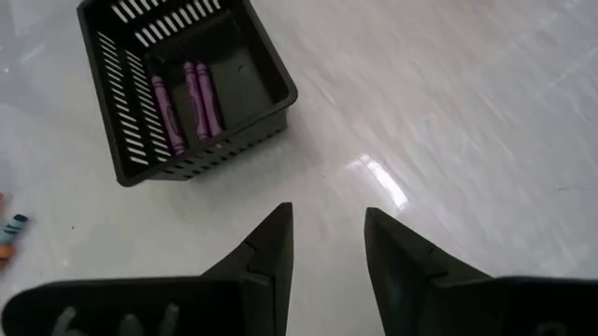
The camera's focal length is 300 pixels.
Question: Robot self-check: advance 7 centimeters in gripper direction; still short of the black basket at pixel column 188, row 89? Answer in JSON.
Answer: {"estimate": true}

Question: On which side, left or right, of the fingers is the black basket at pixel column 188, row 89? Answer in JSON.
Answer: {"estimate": "left"}

